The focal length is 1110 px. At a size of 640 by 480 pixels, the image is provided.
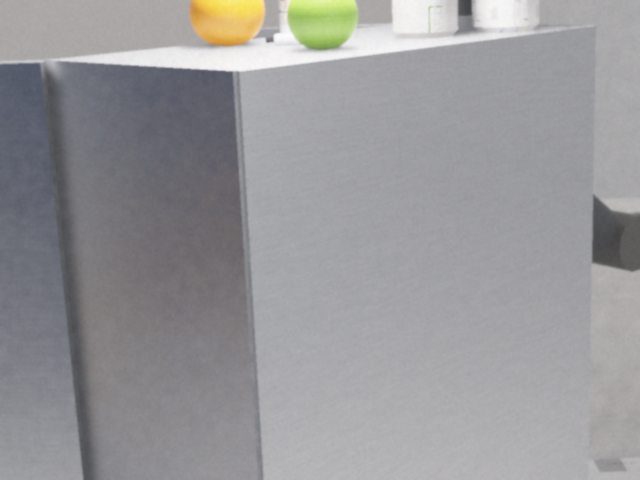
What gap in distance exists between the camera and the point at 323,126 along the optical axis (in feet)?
2.947

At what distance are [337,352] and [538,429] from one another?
0.342m

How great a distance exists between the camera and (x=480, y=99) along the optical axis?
103.7 cm

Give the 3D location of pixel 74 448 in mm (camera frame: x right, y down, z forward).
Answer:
(-243, 206, 1099)

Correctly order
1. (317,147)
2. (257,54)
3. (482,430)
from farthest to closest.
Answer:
1. (482,430)
2. (257,54)
3. (317,147)

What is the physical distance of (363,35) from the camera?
116.5 cm

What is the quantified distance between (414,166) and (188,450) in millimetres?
320

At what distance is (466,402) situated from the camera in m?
1.090

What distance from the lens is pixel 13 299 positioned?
106.9cm

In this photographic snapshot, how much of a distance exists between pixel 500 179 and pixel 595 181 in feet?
12.499

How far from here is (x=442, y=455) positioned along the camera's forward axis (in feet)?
3.528

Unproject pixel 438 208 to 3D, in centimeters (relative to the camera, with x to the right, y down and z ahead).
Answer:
(10.8, -2.9, 101.6)

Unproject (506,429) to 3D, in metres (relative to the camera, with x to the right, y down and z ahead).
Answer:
(0.192, 0.196, 1.146)

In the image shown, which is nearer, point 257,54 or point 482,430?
point 257,54

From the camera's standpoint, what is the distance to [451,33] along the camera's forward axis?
1.089m

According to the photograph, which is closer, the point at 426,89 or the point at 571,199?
the point at 426,89

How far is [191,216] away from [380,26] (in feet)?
1.647

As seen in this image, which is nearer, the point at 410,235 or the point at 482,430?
the point at 410,235

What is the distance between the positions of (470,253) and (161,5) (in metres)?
3.326

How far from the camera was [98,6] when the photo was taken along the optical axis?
4.052 meters

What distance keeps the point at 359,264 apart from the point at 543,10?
4.137 metres

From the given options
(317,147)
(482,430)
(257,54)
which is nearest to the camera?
(317,147)

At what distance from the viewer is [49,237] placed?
1.047 meters
